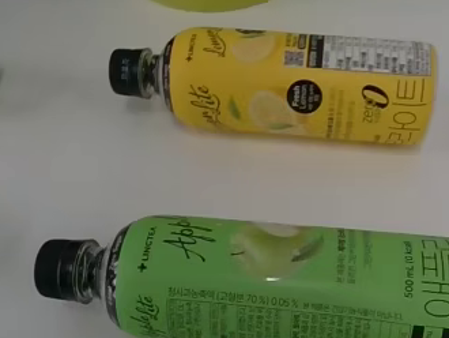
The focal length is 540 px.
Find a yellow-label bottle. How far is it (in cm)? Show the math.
Pixel: (275, 83)
Edge pixels: (109, 69), (433, 95)
Span in pixels = √((433 − 109)² + (95 − 69)²) = 325 px
Actual span ≈ 20.4 cm
Distance = focal length × actual span / span in pixels = 540 × 20.4 / 325 = 33.9 cm
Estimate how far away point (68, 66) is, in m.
0.406
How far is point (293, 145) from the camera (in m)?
0.361
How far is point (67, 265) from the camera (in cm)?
25.5
